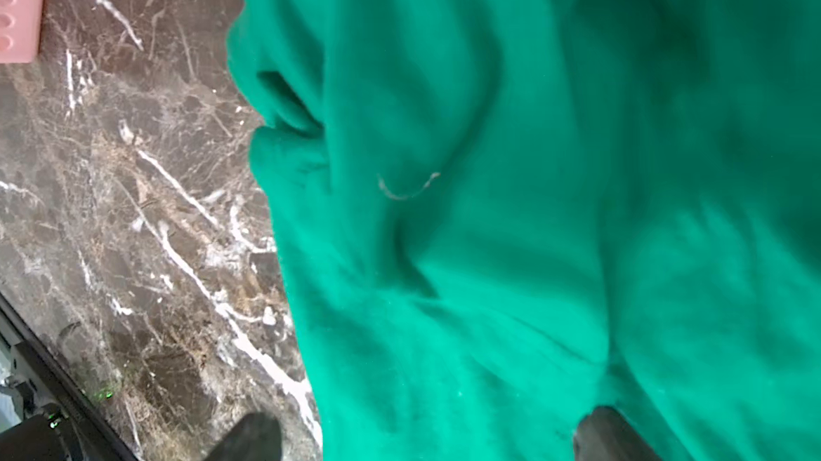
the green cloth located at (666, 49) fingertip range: 11.1 centimeters
